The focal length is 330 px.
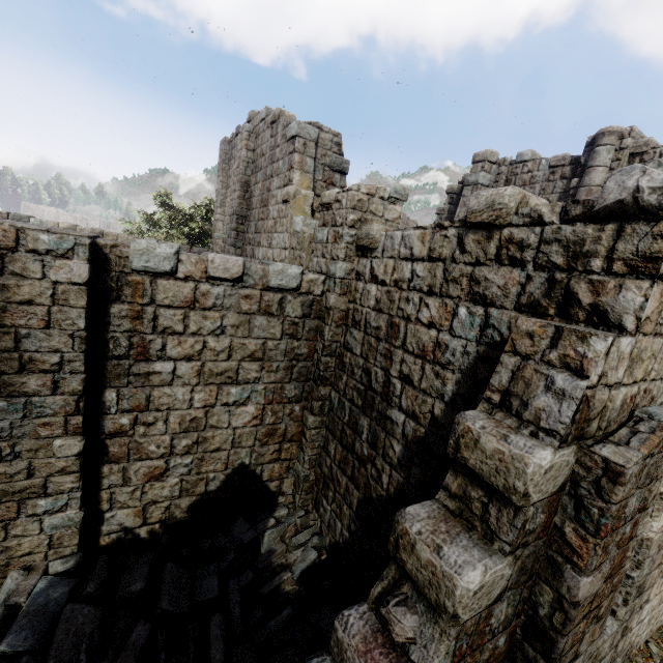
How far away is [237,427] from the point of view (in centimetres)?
676

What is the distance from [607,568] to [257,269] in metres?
5.97

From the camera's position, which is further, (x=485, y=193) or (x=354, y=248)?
(x=354, y=248)

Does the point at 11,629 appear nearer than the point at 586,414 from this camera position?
No

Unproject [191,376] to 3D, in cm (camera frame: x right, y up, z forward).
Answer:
(-256, -82, 605)

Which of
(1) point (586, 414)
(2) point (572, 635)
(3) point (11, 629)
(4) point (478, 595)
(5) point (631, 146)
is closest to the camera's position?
(4) point (478, 595)

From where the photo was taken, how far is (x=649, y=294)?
2760 mm

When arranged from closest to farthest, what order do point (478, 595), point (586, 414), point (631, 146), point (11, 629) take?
point (478, 595)
point (586, 414)
point (11, 629)
point (631, 146)

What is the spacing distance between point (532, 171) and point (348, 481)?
45.0 feet

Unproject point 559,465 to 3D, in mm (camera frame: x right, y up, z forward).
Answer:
(1833, -1077, 2660)

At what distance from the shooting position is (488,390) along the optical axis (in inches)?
128

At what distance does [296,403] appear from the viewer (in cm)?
731

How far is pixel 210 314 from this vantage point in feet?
19.5

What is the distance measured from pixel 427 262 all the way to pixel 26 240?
5416 millimetres

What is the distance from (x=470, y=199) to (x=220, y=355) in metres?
4.85

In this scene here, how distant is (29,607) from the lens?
4559 mm

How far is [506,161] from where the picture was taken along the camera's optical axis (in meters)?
13.9

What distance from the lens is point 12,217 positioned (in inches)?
577

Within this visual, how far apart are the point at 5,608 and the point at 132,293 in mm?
4651

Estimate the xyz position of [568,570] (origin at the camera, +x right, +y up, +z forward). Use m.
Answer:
(2.04, -2.06, 2.86)

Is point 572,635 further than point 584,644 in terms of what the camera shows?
No

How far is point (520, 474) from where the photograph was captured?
2.58 metres

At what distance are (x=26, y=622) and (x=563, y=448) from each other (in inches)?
269
